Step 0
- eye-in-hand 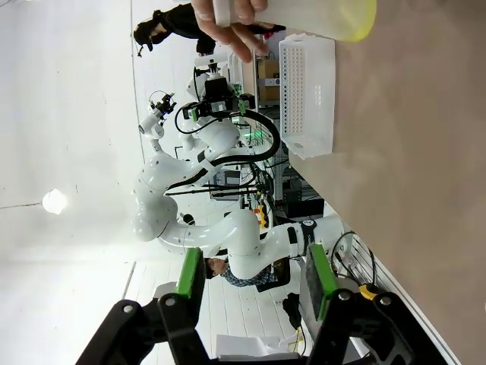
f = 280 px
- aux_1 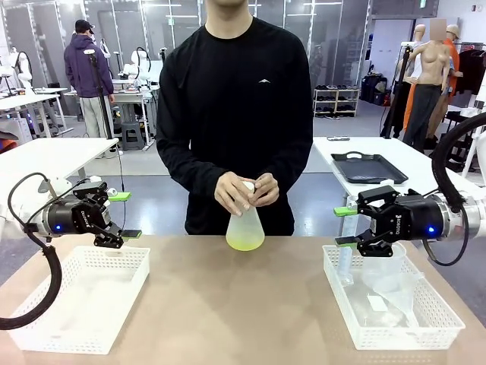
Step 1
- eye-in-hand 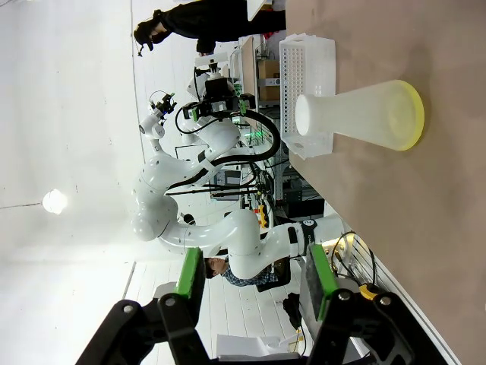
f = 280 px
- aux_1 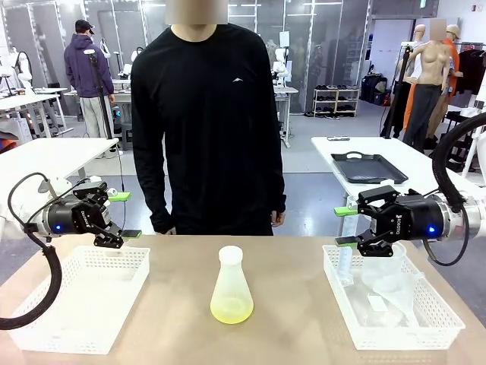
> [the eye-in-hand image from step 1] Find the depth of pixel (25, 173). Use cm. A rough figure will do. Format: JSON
{"result_cm": 432}
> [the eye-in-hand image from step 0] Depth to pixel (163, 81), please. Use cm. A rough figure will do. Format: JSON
{"result_cm": 432}
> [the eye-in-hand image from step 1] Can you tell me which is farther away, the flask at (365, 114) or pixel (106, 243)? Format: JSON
{"result": "pixel (106, 243)"}
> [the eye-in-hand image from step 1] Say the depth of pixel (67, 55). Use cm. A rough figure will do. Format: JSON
{"result_cm": 383}
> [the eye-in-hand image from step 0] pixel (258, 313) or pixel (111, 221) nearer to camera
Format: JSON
{"result": "pixel (258, 313)"}
